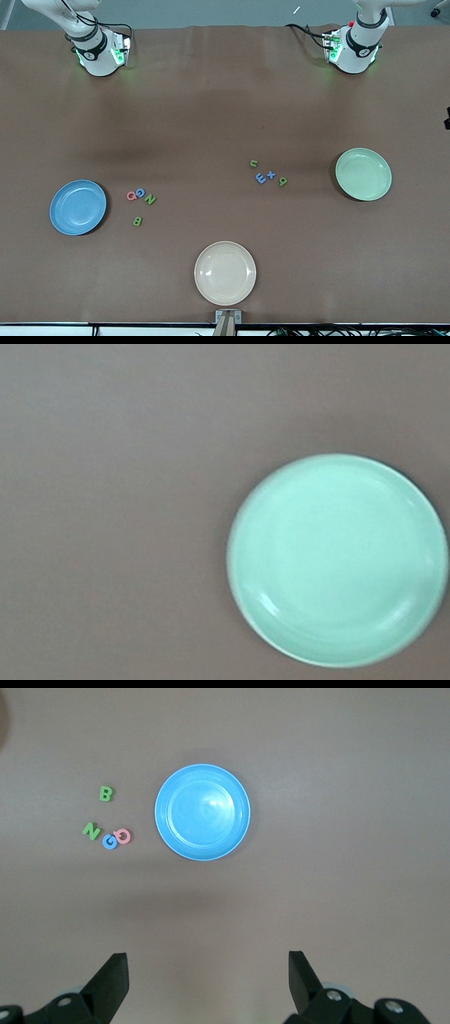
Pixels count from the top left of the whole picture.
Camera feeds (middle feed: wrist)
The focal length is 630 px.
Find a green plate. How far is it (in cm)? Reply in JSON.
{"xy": [338, 558], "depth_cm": 59.7}
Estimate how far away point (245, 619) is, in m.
0.611
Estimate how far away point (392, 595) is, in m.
0.602
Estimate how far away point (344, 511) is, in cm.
58.9
